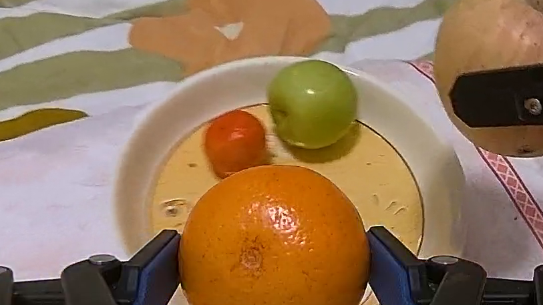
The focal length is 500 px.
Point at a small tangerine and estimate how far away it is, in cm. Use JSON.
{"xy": [235, 141], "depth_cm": 28.3}
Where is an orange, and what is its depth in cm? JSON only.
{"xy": [274, 257], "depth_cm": 12.5}
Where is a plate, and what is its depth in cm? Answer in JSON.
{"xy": [150, 131], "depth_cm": 29.5}
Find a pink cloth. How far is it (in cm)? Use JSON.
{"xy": [30, 191], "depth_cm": 29.1}
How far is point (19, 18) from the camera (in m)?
0.69
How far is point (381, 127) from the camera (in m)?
0.32
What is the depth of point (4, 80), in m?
0.61
